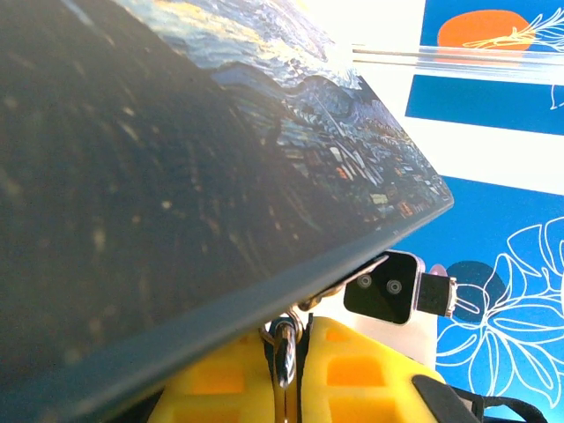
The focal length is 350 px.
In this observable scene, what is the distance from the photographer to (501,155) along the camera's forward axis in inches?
25.99

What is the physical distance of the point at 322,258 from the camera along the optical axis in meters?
0.067

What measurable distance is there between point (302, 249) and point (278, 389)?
2.5cm

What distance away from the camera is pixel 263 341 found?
79 mm

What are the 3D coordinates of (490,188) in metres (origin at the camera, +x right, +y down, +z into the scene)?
(0.396, -0.044, 0.656)

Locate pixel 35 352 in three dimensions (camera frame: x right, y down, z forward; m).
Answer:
(-0.026, 0.015, 0.036)

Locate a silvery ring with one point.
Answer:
(284, 351)

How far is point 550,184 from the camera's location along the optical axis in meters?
0.629

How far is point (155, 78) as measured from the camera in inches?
2.43

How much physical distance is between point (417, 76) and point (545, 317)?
52.0cm

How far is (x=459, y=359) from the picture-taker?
616 mm

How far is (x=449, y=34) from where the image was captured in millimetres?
652

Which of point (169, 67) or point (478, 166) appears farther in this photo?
point (478, 166)

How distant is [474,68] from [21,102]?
81.5 centimetres

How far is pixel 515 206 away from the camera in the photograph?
2.092ft

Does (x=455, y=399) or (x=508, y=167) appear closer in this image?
(x=455, y=399)

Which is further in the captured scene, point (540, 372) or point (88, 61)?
point (540, 372)

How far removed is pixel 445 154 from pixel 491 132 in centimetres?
9.4
